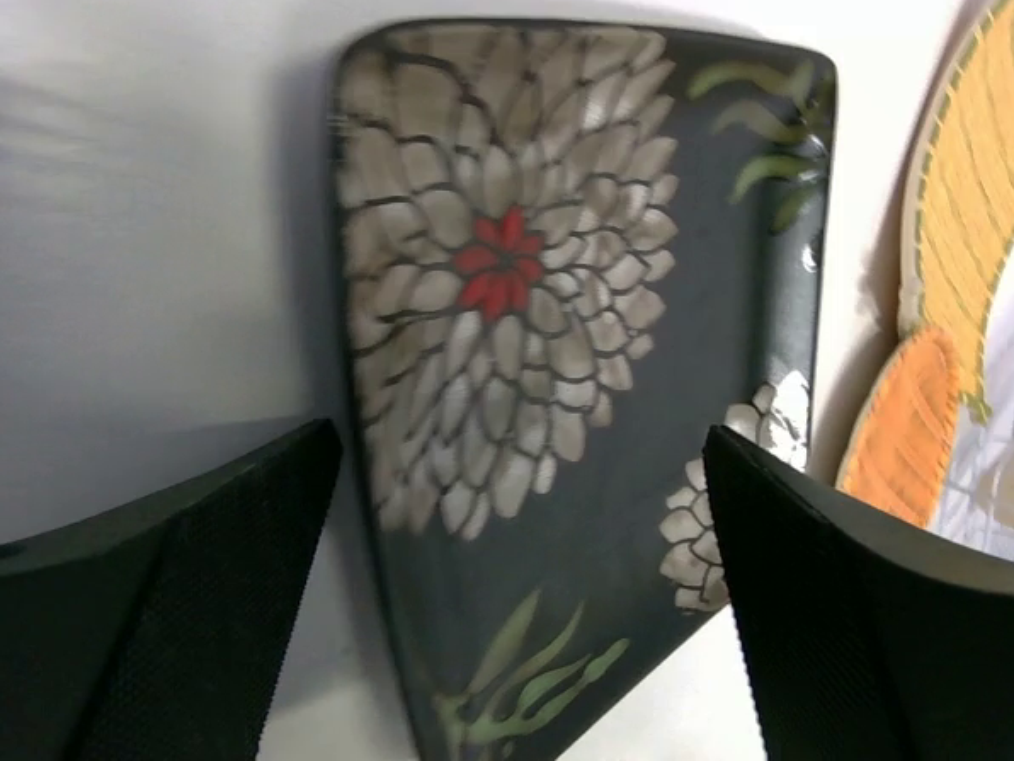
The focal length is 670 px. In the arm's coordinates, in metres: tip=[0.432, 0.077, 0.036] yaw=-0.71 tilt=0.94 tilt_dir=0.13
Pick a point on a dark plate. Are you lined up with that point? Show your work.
Dark plate: pixel (581, 206)
Spot straight below the gripper: (463, 414)
Offset right in the picture ≈ 0.041 m
Offset up in the picture ≈ 0.049 m
Picture right, in the arm's axes = (cos(yaw), sin(yaw)) = (cos(-0.71), sin(-0.71)) = (0.758, -0.652)
Picture up, in the arm's axes = (-sin(yaw), cos(yaw)) = (0.652, 0.758)
Move = offset right * picture right + offset up * picture up = 0.041 * (0.758, -0.652) + 0.049 * (0.652, 0.758) = (0.063, 0.010) m
Target = tip + move = (0.432, 0.077) + (0.063, 0.010) = (0.495, 0.087) m
Length of the move = sqrt(0.063^2 + 0.010^2) = 0.064 m
Lined up (within 0.02 m)? 0.064 >= 0.02, so no
